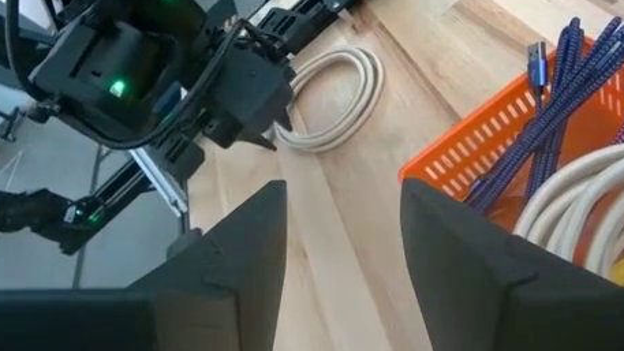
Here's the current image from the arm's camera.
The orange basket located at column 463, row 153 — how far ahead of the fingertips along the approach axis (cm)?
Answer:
About 19.2 centimetres.
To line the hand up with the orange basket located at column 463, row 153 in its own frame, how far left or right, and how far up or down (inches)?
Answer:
4.0 inches right, 3.0 inches down.
